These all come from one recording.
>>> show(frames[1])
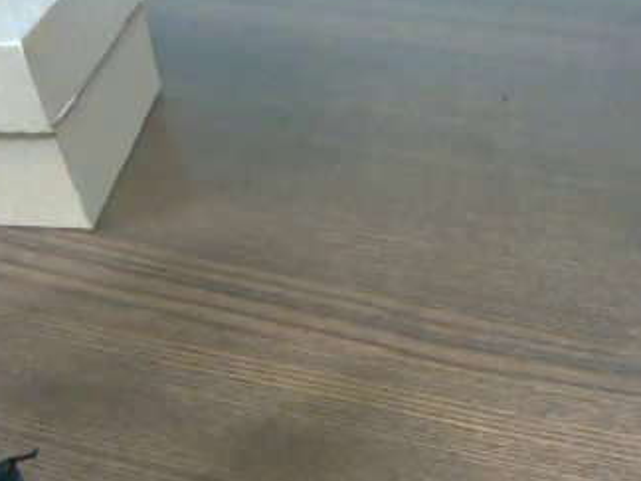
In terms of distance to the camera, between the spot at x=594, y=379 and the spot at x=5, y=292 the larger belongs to the spot at x=5, y=292.
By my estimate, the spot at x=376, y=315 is 0.284 m from the camera.
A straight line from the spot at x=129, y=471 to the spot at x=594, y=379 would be 0.186 m long.
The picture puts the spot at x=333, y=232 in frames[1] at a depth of 0.323 m.
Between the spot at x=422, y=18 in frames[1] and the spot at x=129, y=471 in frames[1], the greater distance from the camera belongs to the spot at x=422, y=18 in frames[1].
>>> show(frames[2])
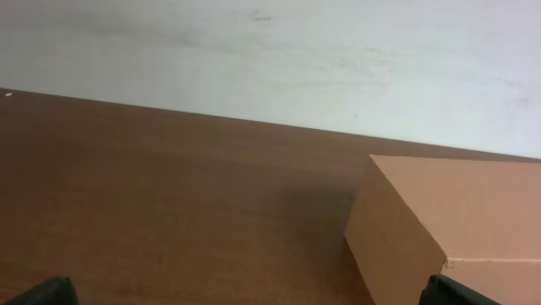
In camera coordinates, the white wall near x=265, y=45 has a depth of 0.574 m.
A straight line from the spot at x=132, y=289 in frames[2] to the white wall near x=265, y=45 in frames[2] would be 0.419 m long.
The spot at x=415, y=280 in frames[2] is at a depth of 0.255 m.
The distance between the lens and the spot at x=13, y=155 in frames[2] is 0.434 m.
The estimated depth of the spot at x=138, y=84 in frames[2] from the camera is 0.613 m.
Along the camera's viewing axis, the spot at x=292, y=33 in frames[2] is 0.565 m out.
